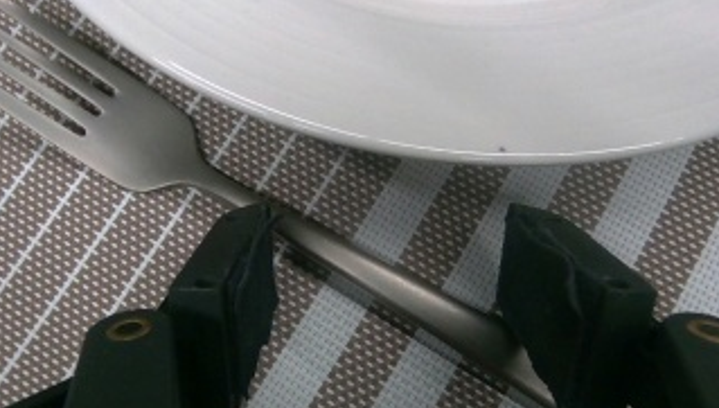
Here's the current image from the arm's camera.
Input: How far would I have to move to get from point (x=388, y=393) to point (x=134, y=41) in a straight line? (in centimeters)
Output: 8.3 cm
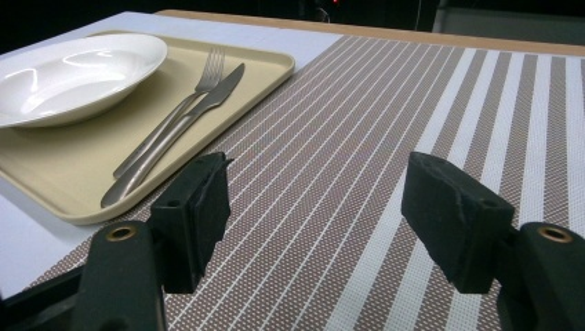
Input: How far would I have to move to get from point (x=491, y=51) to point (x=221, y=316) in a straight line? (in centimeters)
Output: 36.6 cm
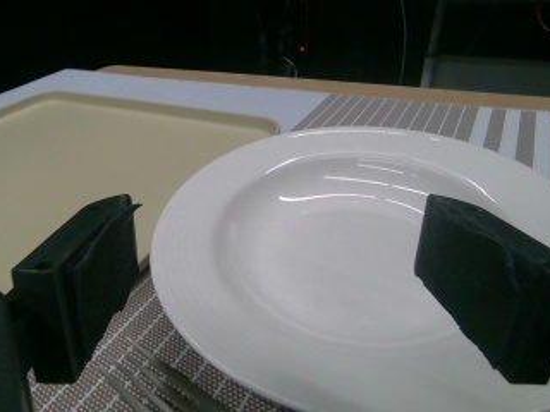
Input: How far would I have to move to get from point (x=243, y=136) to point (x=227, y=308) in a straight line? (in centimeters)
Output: 22.0 cm
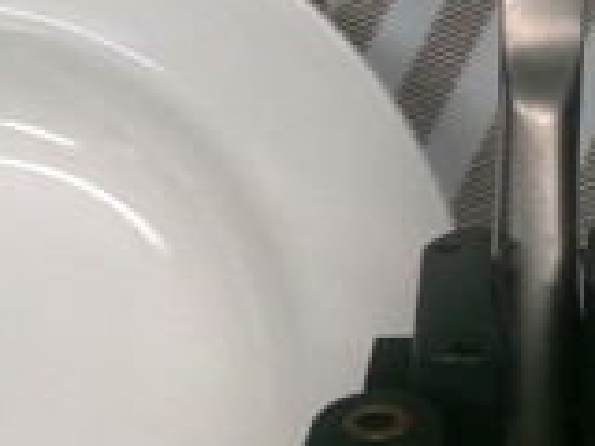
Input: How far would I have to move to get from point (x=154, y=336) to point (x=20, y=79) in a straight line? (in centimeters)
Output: 5.7 cm
